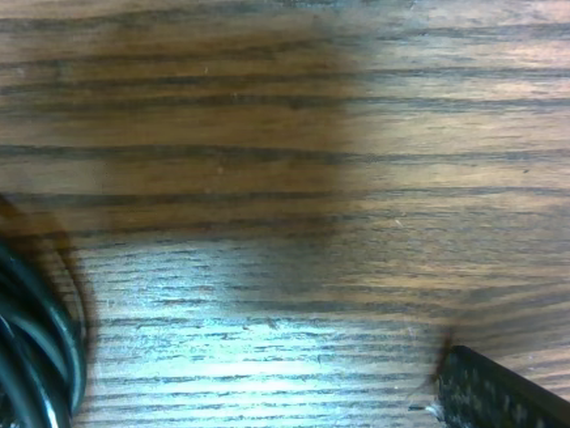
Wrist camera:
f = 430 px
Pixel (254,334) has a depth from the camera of 9 centimetres.
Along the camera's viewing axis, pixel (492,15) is 8 centimetres out.
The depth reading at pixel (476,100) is 8 centimetres.
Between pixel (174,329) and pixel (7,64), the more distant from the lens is pixel (174,329).
